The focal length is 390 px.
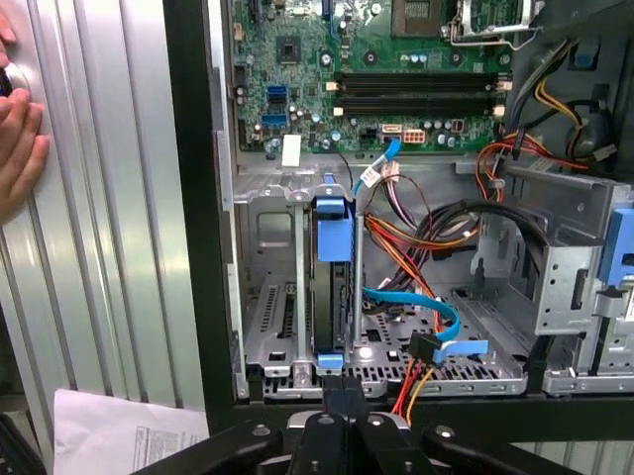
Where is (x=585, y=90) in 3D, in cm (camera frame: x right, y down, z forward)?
(25.0, -14.2, 36.0)

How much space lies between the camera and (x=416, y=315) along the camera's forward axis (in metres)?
0.372

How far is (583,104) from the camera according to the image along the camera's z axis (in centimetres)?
36.1

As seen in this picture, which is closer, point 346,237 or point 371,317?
point 346,237

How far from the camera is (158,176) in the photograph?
38.6 centimetres

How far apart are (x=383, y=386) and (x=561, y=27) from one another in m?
0.294

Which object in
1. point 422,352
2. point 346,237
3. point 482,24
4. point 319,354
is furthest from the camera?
point 482,24

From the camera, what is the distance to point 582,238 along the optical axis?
254mm

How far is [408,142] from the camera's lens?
357 millimetres

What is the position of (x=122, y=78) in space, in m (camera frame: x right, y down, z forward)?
(-0.181, -0.153, 0.361)

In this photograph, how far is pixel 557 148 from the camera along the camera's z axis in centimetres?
37.3

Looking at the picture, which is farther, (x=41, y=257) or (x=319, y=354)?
(x=41, y=257)

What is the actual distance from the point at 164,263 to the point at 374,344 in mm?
235

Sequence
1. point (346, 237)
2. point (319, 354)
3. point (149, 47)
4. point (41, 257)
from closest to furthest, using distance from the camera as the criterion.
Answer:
point (346, 237)
point (319, 354)
point (149, 47)
point (41, 257)

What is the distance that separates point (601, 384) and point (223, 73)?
0.308 metres

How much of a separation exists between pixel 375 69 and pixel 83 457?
0.553 m

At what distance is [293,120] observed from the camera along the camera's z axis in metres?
0.344

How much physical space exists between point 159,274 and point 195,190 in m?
0.234

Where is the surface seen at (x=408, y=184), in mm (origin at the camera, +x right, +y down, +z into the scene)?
(90, -57, 384)

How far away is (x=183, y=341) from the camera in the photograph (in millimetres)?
439

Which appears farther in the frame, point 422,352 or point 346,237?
point 346,237

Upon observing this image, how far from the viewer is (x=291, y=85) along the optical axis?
1.129 feet

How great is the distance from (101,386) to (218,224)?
35.3 cm
